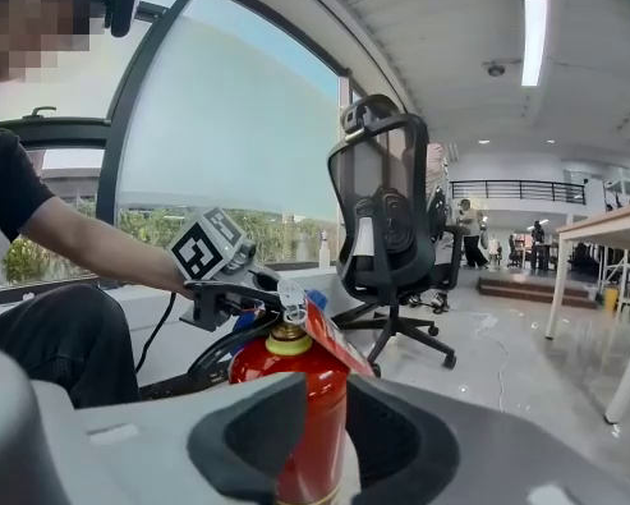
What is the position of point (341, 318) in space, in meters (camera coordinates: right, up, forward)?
(0.176, -0.438, 1.216)

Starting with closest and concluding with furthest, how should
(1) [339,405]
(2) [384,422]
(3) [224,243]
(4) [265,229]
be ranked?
(2) [384,422]
(1) [339,405]
(3) [224,243]
(4) [265,229]

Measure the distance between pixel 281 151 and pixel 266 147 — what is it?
0.13 m

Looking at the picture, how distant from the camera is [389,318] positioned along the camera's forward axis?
2.980 ft

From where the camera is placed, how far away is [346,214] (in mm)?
911

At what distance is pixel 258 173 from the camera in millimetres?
1180

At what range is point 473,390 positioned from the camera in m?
0.48

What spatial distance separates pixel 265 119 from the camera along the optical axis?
3.844ft

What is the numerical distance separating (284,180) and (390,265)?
3.204 feet

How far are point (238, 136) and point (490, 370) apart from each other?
5.895 ft

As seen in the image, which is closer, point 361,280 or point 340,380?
point 340,380

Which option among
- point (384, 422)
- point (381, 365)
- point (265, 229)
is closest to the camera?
point (384, 422)

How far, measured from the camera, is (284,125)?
129.0 centimetres

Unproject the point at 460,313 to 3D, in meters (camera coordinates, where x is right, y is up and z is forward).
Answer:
(1.290, -0.510, 1.387)

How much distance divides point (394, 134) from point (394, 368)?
957 mm

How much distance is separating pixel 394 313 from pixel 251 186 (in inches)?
43.29

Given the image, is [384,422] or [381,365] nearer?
[384,422]

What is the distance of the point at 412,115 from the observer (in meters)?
0.57

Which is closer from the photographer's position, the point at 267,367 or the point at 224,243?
the point at 267,367

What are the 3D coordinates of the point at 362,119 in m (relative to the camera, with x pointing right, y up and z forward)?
(0.183, 0.547, 0.712)

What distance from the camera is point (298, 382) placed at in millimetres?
88

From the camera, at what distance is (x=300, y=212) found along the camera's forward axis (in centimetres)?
146.8

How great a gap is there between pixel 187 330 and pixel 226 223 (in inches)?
21.51
